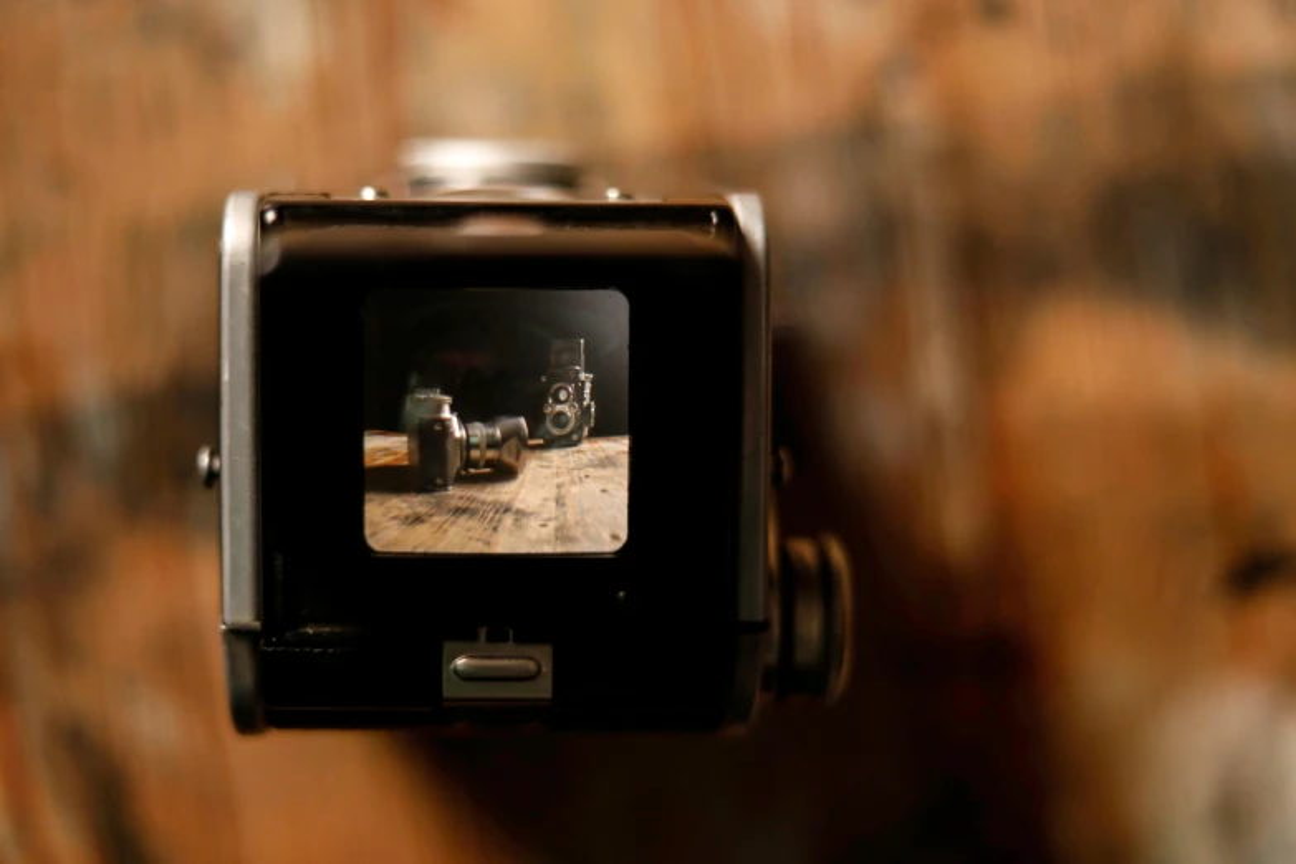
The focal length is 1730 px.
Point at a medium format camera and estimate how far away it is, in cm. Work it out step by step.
Pixel: (492, 504)
Endpoints: (224, 250), (835, 697)
Size in the image = √((835 − 224)² + (697 − 250)²) = 757 px
Real size ≈ 10.4 cm
Distance from the camera = focal length × real size / size in the image = 1730 × 10.4 / 757 = 23.8 cm
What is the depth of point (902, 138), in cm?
29.7
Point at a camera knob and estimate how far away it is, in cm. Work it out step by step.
Pixel: (813, 618)
Endpoints: (813, 537), (813, 696)
Size in the image = 696 − 537 = 159 px
Real size ≈ 2.4 cm
Distance from the camera = focal length × real size / size in the image = 1730 × 2.4 / 159 = 26.1 cm
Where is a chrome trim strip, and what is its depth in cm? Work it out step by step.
Pixel: (237, 417)
Endpoints: (237, 192), (240, 629)
Size in the image = √((240 − 237)² + (629 − 192)²) = 437 px
Real size ≈ 6.0 cm
Distance from the camera = focal length × real size / size in the image = 1730 × 6.0 / 437 = 23.8 cm
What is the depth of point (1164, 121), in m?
0.30
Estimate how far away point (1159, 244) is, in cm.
29.7
